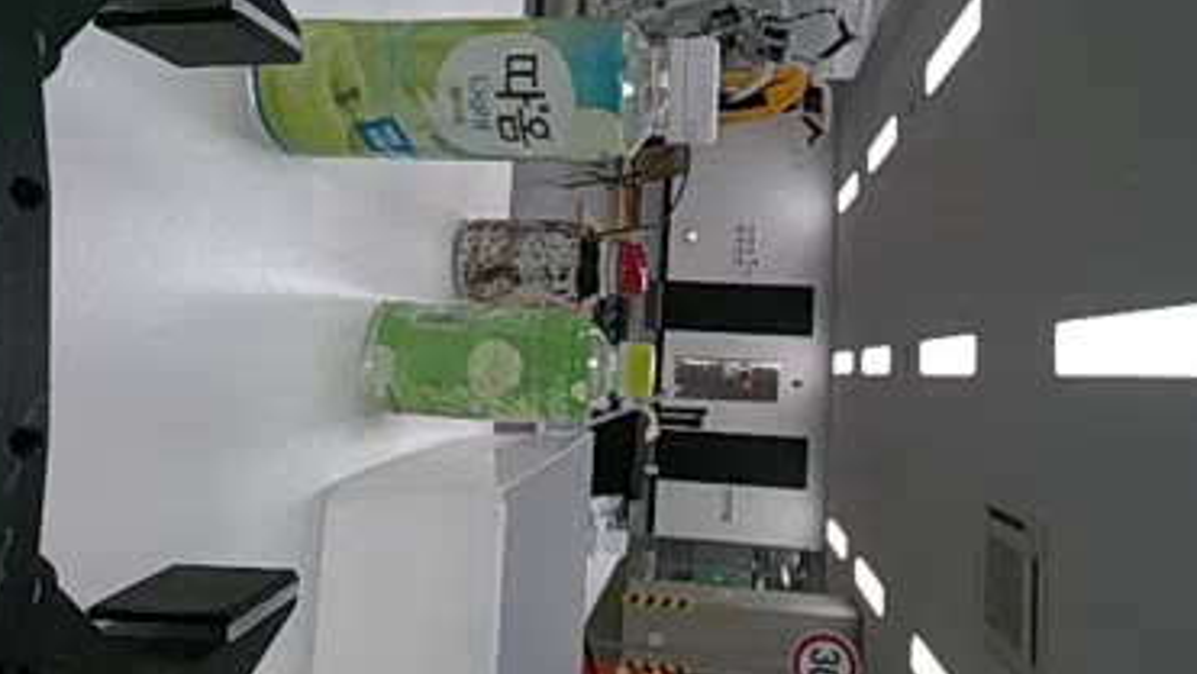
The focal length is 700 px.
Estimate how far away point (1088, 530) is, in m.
3.19
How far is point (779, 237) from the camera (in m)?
8.24
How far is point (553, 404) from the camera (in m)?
0.37
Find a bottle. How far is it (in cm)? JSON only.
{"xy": [514, 88], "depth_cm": 25.8}
